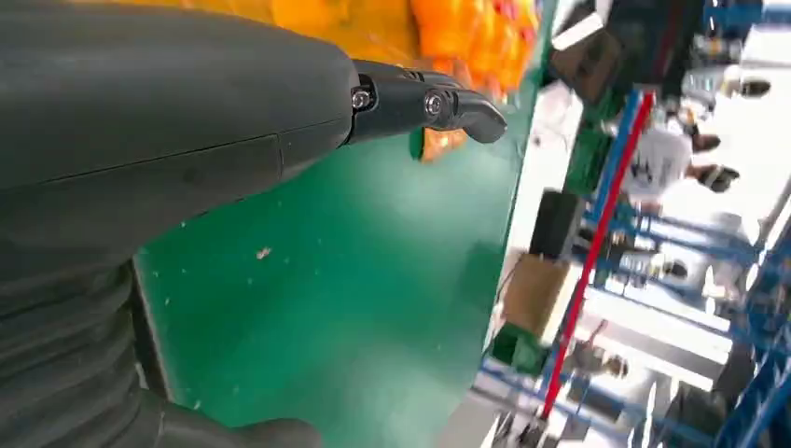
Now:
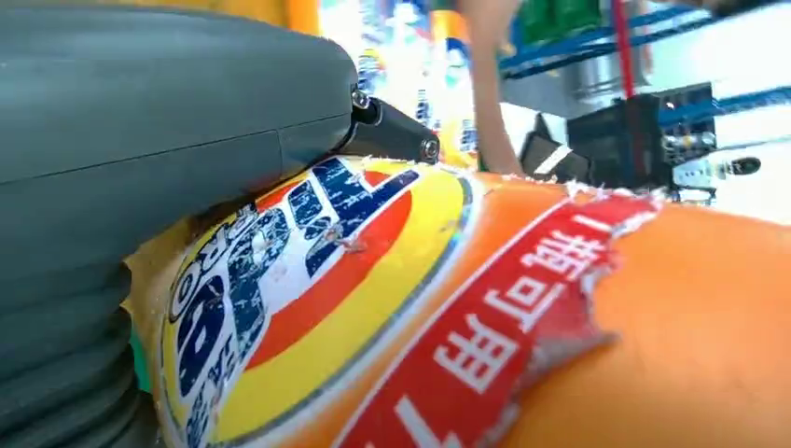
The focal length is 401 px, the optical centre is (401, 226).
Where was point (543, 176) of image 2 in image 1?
[583, 53]
